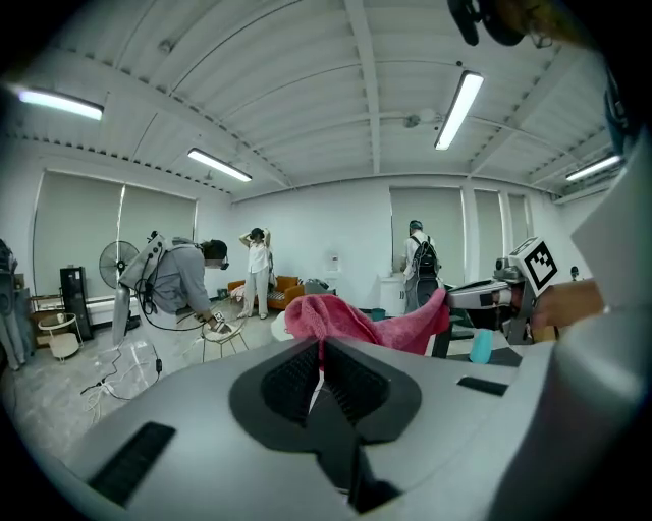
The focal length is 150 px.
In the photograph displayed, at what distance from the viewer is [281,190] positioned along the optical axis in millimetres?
3625

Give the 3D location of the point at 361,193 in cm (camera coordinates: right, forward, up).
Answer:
(78.9, 306.3, 140.4)

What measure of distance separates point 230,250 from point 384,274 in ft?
13.994

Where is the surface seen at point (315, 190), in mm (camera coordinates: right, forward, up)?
(-195, 3355, 1593)

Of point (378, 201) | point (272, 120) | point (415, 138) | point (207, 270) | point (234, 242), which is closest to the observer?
point (272, 120)

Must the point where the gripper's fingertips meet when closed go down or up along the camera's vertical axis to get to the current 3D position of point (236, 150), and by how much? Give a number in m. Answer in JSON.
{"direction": "up", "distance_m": 1.729}

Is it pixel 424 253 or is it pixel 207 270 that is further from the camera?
pixel 207 270

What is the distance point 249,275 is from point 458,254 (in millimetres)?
4248

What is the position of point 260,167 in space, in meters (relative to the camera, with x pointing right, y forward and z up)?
(-1.141, 2.415, 1.672)

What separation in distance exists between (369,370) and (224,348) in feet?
7.703

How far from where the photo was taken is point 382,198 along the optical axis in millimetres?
2941

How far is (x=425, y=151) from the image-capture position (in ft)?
6.777

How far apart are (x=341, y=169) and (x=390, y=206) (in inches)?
49.91

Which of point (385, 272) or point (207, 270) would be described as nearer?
point (385, 272)

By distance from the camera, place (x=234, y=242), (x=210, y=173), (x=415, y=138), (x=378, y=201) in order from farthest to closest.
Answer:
1. (x=234, y=242)
2. (x=378, y=201)
3. (x=210, y=173)
4. (x=415, y=138)

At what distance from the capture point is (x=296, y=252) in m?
3.532

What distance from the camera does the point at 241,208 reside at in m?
4.060

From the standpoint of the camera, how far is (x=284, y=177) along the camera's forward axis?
3.118 m

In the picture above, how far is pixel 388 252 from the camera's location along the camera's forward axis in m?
2.934

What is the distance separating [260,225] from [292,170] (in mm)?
1677

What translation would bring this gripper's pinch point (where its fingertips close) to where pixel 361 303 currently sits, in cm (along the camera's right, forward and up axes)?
(76.8, 298.1, -86.1)

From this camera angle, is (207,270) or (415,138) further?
(207,270)

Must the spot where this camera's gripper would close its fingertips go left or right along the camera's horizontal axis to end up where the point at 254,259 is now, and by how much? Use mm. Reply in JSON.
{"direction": "left", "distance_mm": 1271}

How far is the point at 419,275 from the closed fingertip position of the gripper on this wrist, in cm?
212.8

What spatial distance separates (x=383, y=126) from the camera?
167.6cm

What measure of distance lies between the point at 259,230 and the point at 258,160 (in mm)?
1276

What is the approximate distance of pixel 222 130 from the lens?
5.021 feet
